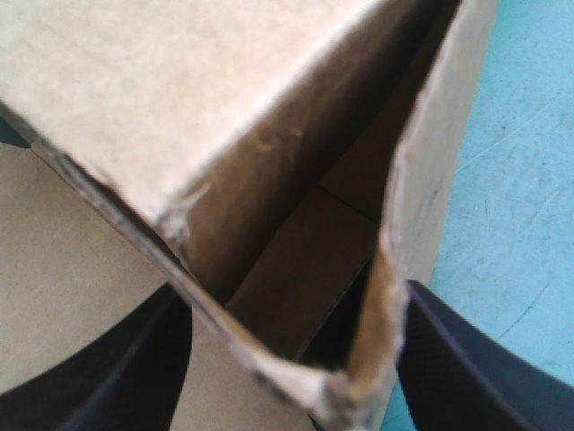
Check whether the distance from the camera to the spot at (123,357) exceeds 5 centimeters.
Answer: yes
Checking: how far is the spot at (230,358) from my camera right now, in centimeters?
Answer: roughly 22.6 centimeters
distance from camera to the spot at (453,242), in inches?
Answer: roughly 9.5 inches
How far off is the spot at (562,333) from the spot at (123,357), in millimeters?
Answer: roughly 209 millimeters
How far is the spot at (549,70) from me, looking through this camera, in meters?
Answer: roughly 0.281 meters
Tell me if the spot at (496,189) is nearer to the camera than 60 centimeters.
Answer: yes
